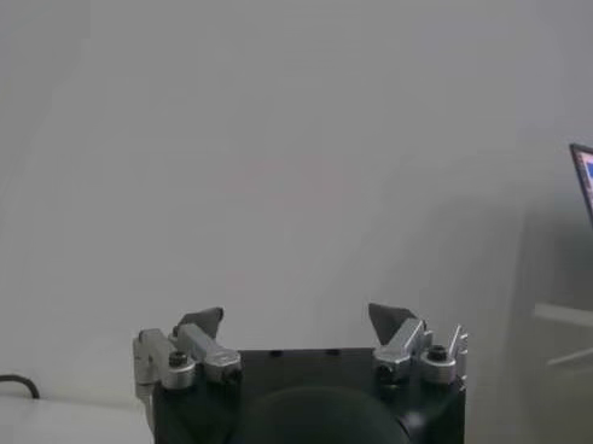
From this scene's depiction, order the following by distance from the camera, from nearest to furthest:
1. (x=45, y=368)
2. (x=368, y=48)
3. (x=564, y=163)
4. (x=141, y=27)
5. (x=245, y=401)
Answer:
1. (x=245, y=401)
2. (x=45, y=368)
3. (x=141, y=27)
4. (x=368, y=48)
5. (x=564, y=163)

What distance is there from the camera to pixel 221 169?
0.537 meters

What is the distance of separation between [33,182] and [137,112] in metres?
0.154

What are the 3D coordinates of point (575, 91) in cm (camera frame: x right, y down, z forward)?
(48.9, -22.9, 70.8)

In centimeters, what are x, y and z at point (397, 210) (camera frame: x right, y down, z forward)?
(15.2, -1.7, 60.1)

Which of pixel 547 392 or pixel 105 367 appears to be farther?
pixel 547 392

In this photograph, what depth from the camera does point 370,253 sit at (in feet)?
1.910

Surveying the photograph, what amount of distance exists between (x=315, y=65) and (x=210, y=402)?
1.770ft

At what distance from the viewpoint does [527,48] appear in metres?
0.687

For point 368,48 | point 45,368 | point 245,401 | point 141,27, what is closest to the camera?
point 245,401

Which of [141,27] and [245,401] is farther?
[141,27]

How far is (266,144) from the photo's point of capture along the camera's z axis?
55.6cm

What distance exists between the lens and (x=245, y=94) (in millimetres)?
554

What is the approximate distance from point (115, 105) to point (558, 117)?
2.334 feet

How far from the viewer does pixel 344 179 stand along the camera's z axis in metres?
0.582

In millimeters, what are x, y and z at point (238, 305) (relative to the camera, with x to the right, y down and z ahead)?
(-77, 112, 527)

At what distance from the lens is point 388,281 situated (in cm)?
58.6

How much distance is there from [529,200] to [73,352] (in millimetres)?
713

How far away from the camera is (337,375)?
14.8cm

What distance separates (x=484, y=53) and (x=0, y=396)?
0.835 metres

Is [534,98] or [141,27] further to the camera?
[534,98]

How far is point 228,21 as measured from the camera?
1.822 ft
